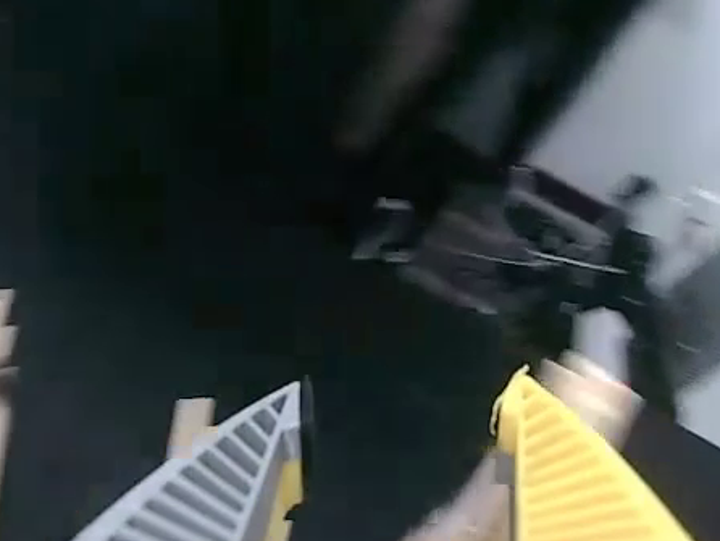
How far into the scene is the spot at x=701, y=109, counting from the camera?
The spot at x=701, y=109 sits about 141.3 centimetres away.
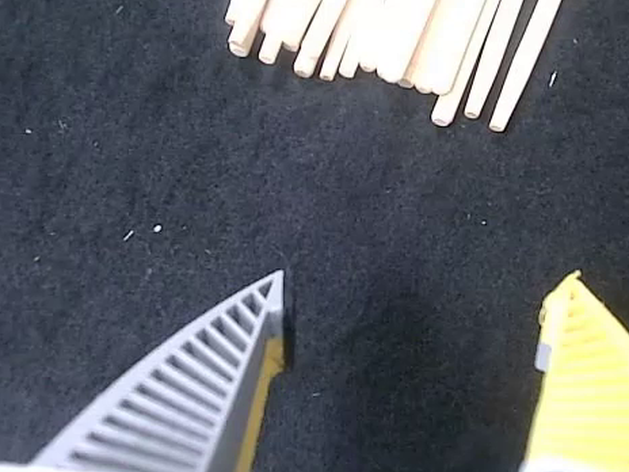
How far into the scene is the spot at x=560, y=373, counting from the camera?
The spot at x=560, y=373 sits about 11.0 centimetres away.
